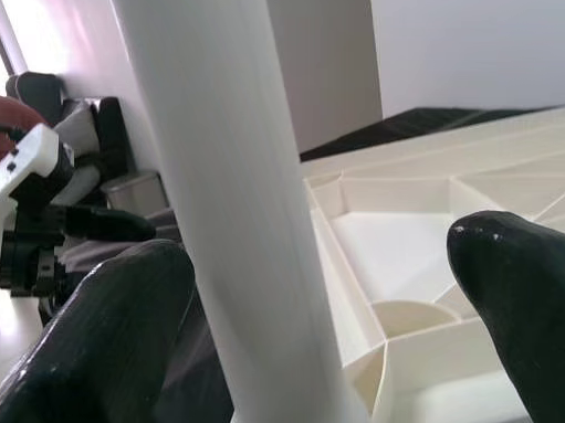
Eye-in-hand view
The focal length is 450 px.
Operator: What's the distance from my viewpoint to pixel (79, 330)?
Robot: 6.2 centimeters
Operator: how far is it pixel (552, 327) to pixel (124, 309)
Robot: 6.6 centimeters
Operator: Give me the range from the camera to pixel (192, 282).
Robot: 10.3 centimeters
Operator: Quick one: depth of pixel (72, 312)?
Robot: 6.7 centimeters
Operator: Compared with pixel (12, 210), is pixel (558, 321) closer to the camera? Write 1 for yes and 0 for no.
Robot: 1
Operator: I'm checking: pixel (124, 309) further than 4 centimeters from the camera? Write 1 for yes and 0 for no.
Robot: 1
